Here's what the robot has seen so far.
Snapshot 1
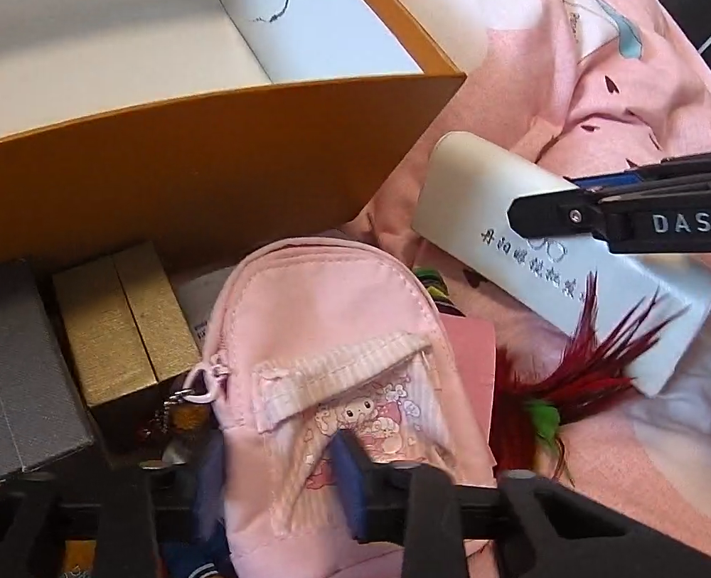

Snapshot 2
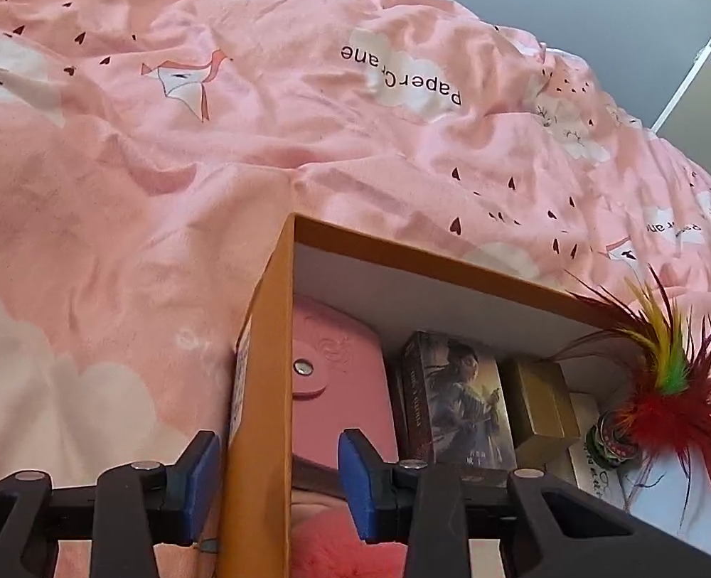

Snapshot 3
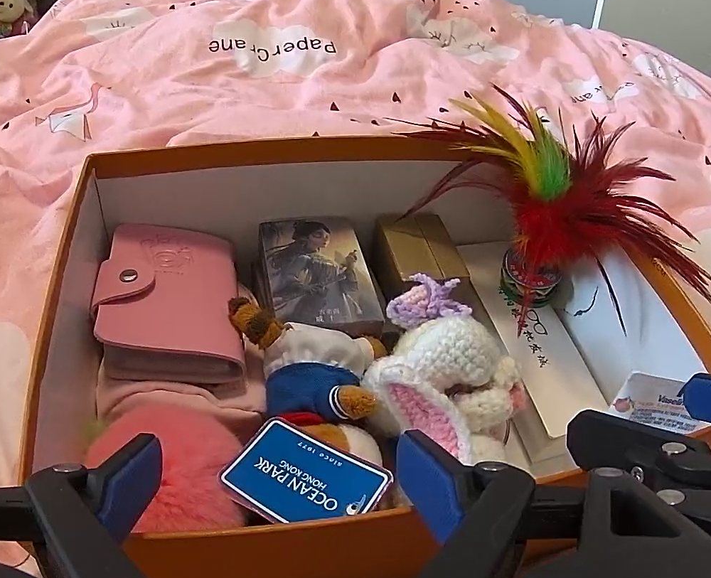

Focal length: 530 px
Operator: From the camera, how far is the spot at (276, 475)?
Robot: 193 millimeters.
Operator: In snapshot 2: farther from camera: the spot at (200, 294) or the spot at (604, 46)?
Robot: The spot at (604, 46).
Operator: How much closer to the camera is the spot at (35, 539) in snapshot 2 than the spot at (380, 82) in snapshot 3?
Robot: 545 millimeters.
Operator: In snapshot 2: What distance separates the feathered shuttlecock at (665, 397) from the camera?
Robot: 301 millimeters.
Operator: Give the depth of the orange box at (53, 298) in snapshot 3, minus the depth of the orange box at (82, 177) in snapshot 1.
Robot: 38 millimeters.
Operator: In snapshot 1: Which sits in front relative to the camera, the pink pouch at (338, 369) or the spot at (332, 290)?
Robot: The pink pouch at (338, 369).
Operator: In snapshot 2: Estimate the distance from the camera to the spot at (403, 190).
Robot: 429 millimeters.
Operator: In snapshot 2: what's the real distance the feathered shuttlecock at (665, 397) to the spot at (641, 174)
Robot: 754 millimeters.
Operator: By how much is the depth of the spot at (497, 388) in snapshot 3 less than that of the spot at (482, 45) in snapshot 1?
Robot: 75 millimeters.
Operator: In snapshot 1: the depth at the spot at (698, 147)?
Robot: 353 millimeters.
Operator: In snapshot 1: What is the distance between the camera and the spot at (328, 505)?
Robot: 143 millimeters.
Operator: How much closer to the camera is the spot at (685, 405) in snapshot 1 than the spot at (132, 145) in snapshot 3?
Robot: 223 millimeters.
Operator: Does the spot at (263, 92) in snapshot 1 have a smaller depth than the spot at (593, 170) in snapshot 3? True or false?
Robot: True.
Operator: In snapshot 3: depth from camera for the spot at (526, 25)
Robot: 992 millimeters.
